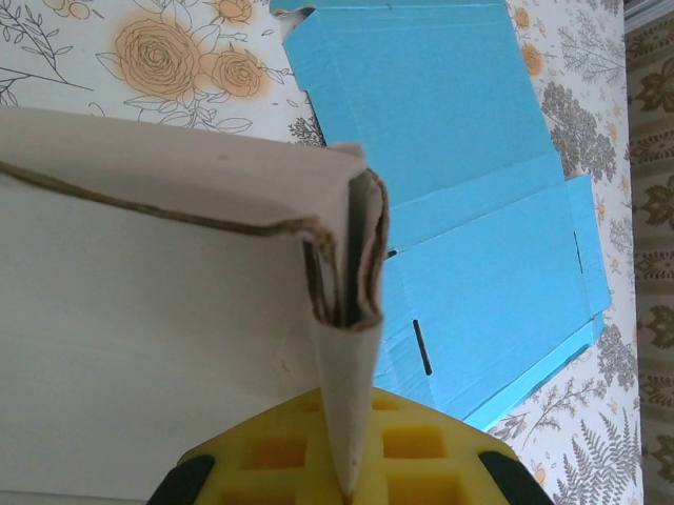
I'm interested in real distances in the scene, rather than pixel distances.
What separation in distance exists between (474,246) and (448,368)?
8.6 cm

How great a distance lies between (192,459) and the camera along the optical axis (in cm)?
6.3

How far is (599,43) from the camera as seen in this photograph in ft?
1.451

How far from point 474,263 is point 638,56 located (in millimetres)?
440

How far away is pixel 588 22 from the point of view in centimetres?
43.5

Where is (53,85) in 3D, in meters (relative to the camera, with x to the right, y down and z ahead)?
(-0.132, -0.077, 0.187)

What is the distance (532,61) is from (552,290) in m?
0.212

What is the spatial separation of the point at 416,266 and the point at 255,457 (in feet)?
0.673

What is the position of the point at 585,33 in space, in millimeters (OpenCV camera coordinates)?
(258, -231, 429)

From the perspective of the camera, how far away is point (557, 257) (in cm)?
34.3

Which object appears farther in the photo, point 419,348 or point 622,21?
point 622,21

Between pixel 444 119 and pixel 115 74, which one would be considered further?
pixel 444 119

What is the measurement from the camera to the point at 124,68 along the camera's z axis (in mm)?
202

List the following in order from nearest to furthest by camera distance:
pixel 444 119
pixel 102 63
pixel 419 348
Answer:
pixel 102 63, pixel 419 348, pixel 444 119

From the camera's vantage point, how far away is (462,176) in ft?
0.949

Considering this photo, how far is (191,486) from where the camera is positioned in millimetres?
57

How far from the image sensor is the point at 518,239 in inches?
12.43
